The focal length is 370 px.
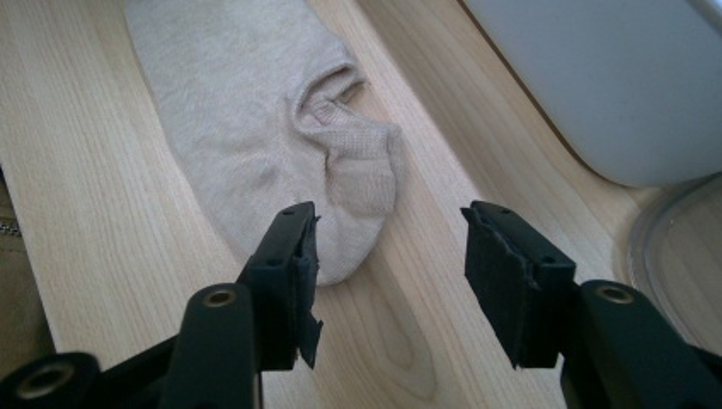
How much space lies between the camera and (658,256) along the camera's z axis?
150 millimetres

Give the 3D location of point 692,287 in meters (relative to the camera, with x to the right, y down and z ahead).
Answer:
(0.133, 0.033, 0.147)

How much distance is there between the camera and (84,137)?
16.3 centimetres

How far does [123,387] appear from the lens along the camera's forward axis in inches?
2.38

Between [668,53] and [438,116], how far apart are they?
0.082m

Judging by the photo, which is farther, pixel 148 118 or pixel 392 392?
pixel 148 118

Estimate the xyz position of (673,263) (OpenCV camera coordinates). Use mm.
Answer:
(127, 24, 149)

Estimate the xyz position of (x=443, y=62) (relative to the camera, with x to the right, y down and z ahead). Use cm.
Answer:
(3.9, -6.7, 17.3)

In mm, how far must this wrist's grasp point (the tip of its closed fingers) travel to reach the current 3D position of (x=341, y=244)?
41

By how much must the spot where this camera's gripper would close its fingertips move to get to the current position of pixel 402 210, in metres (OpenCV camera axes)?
(0.009, -0.004, 0.043)

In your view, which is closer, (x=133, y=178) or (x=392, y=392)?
(x=392, y=392)

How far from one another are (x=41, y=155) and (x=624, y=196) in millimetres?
252

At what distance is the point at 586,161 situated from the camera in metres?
0.153

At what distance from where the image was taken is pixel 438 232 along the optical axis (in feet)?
0.501

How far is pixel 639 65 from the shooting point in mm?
109

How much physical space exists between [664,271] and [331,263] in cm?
13.5

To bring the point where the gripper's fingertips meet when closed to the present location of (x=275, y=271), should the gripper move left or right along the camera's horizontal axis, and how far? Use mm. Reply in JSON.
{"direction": "left", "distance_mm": 25}

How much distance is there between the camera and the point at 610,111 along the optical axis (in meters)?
0.128

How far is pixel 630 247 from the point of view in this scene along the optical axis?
0.151 m

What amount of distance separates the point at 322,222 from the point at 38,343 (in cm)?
12.0

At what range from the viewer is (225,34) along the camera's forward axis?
0.580ft

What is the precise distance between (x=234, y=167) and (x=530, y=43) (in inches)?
5.21

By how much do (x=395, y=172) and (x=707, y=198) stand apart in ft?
0.431

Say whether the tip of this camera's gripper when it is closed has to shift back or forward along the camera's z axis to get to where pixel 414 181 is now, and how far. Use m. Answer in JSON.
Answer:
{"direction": "forward", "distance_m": 0.046}
